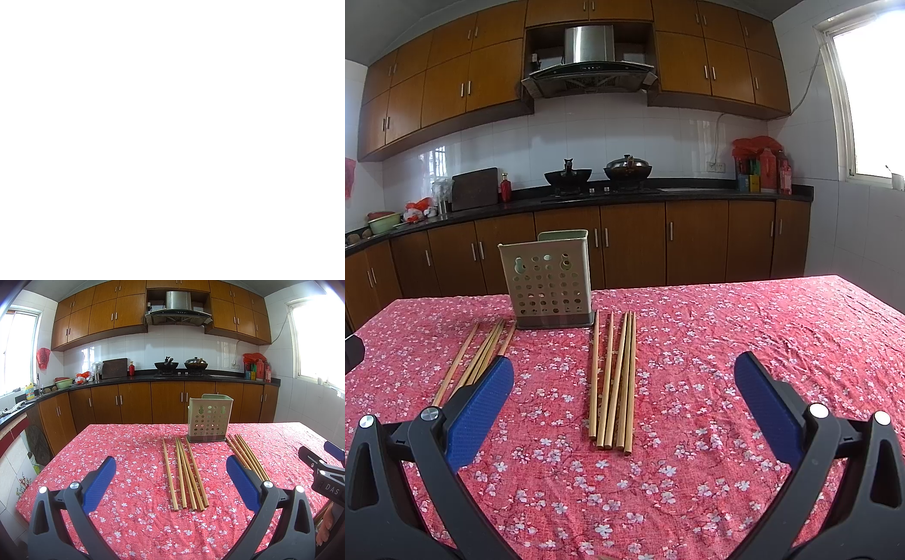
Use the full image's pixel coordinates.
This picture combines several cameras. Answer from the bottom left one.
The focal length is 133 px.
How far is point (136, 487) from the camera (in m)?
0.240
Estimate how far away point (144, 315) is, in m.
1.247
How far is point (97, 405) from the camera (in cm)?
142.4
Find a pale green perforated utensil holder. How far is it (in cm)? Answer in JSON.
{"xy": [208, 418], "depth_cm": 37.9}
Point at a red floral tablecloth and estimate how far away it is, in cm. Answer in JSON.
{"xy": [129, 452], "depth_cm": 35.7}
